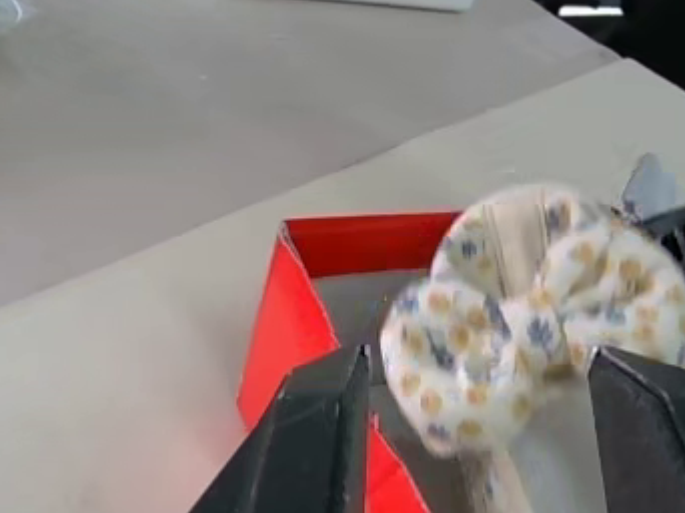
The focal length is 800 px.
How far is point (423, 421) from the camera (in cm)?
16.7
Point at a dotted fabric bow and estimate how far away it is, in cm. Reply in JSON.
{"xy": [479, 353], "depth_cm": 16.7}
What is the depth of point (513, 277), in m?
0.181
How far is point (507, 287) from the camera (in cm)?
18.2
